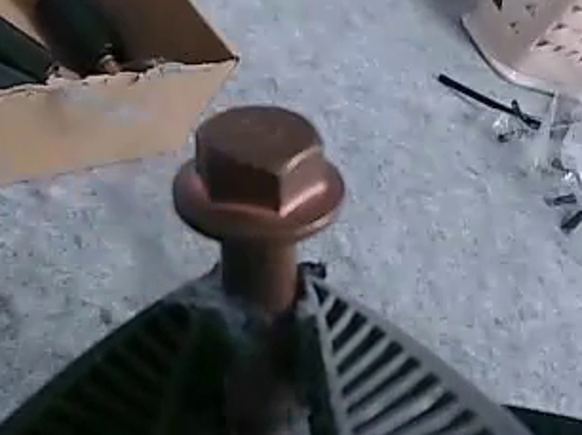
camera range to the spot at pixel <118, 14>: 33.6 centimeters.
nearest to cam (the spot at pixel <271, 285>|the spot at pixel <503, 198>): The spot at pixel <271, 285>.
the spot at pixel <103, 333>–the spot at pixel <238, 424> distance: 14.2 centimeters.
